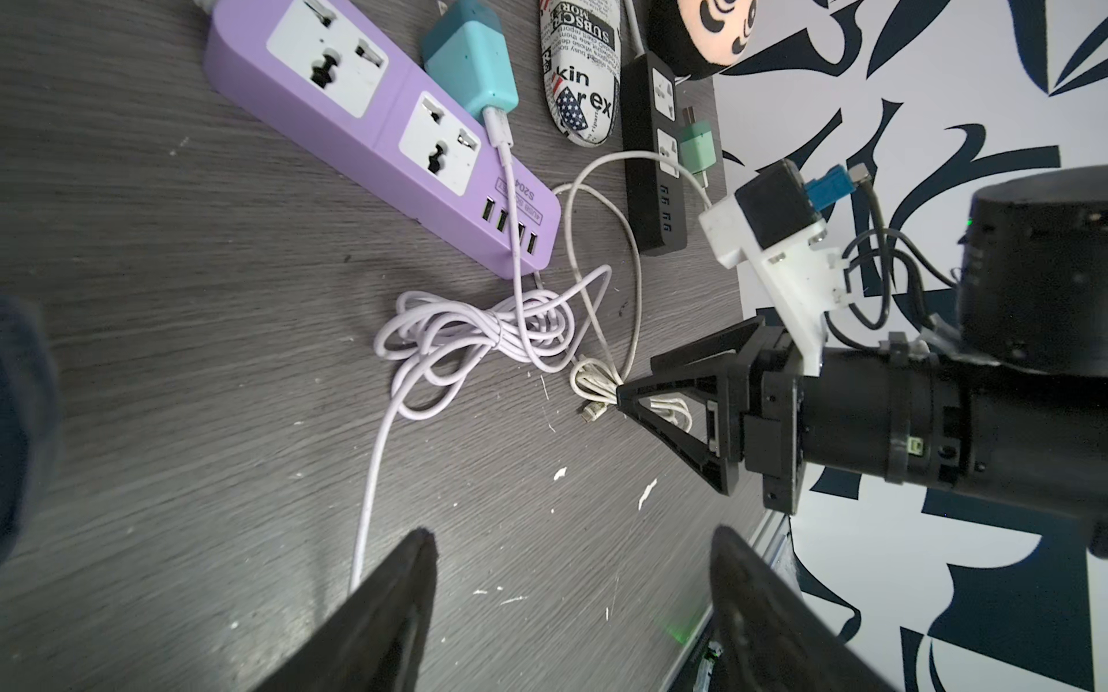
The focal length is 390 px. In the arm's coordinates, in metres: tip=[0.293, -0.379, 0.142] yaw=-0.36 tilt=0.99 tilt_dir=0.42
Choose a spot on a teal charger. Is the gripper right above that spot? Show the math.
Teal charger: at (463, 46)
Spot straight below the gripper: (372, 484)
Offset right in the image ≈ 0.012 m
Offset up in the image ≈ 0.190 m
Image right, in the arm's axes = (cos(yaw), sin(yaw)) = (cos(-0.36), sin(-0.36)) = (0.936, -0.352)
Image up, in the arm's axes = (-sin(yaw), cos(yaw)) = (0.352, 0.936)
Move = offset right * image right + offset up * image up = 0.012 * (0.936, -0.352) + 0.190 * (0.352, 0.936) = (0.078, 0.174) m
Goal = tip + move = (0.293, -0.379) + (0.078, 0.174) = (0.371, -0.205) m
Distance to move = sqrt(0.078^2 + 0.174^2) = 0.191 m
Lined up (within 0.02 m)? 0.191 >= 0.02, so no
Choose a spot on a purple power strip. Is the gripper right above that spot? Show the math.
Purple power strip: at (352, 123)
Spot straight below the gripper: (372, 484)
Offset right in the image ≈ -0.030 m
Offset up in the image ≈ 0.135 m
Image right, in the arm's axes = (cos(yaw), sin(yaw)) = (cos(-0.36), sin(-0.36)) = (0.936, -0.352)
Image up, in the arm's axes = (-sin(yaw), cos(yaw)) = (0.352, 0.936)
Move = offset right * image right + offset up * image up = -0.030 * (0.936, -0.352) + 0.135 * (0.352, 0.936) = (0.019, 0.137) m
Goal = tip + move = (0.293, -0.379) + (0.019, 0.137) = (0.312, -0.242) m
Distance to move = sqrt(0.019^2 + 0.137^2) = 0.138 m
Lined up (within 0.02 m)? 0.138 >= 0.02, so no
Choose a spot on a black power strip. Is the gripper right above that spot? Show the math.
Black power strip: at (648, 90)
Spot straight below the gripper: (372, 484)
Offset right in the image ≈ 0.195 m
Offset up in the image ≈ 0.281 m
Image right, in the arm's axes = (cos(yaw), sin(yaw)) = (cos(-0.36), sin(-0.36)) = (0.936, -0.352)
Image up, in the arm's axes = (-sin(yaw), cos(yaw)) = (0.352, 0.936)
Move = offset right * image right + offset up * image up = 0.195 * (0.936, -0.352) + 0.281 * (0.352, 0.936) = (0.281, 0.194) m
Goal = tip + move = (0.293, -0.379) + (0.281, 0.194) = (0.574, -0.185) m
Distance to move = sqrt(0.281^2 + 0.194^2) = 0.341 m
Lined up (within 0.02 m)? 0.341 >= 0.02, so no
